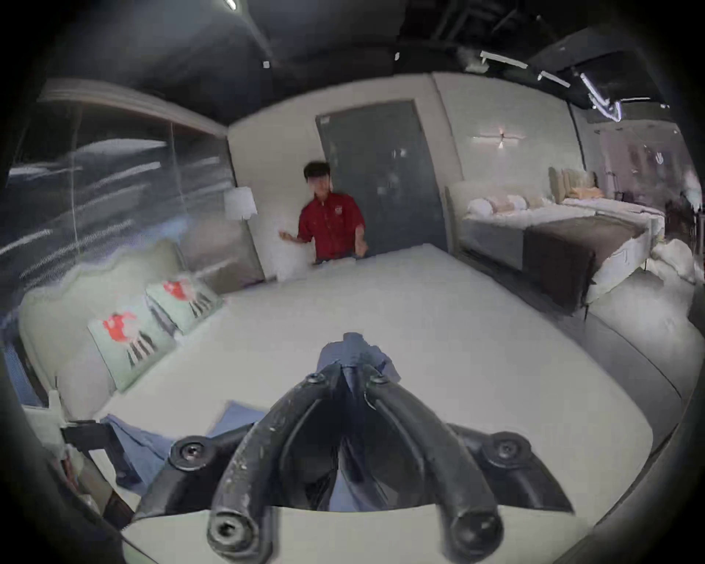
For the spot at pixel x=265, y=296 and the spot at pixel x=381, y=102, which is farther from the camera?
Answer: It's the spot at pixel x=381, y=102.
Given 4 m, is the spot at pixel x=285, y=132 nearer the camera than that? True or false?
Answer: true
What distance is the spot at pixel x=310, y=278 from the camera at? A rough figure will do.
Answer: That's 1.3 m.
